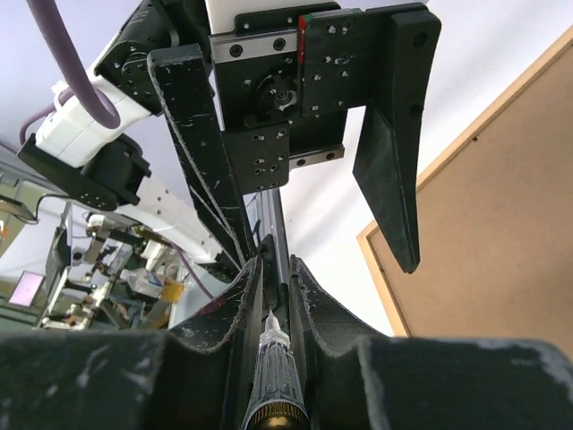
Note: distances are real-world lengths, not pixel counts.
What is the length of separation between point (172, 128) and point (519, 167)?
13.83 inches

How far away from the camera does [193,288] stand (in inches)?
42.65

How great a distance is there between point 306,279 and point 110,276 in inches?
133.79

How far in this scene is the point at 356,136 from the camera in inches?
25.72

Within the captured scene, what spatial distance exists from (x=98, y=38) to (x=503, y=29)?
72.6 centimetres

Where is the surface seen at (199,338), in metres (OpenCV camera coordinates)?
(-0.018, 0.025, 0.072)

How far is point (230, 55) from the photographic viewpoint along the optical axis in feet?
0.52

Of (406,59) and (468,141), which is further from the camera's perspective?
(468,141)

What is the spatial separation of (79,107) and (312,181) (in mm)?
484

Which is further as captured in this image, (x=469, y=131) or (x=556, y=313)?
(x=469, y=131)

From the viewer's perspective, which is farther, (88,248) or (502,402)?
(88,248)

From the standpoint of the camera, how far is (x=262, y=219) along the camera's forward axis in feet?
2.83

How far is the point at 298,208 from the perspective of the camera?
74.0cm

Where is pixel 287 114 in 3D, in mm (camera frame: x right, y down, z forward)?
(1, -56, 188)

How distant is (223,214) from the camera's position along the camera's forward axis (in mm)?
163

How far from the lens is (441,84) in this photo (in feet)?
1.69

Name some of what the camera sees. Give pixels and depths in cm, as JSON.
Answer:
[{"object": "screwdriver", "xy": [273, 376], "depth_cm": 9.5}]

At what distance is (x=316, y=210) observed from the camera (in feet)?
2.20
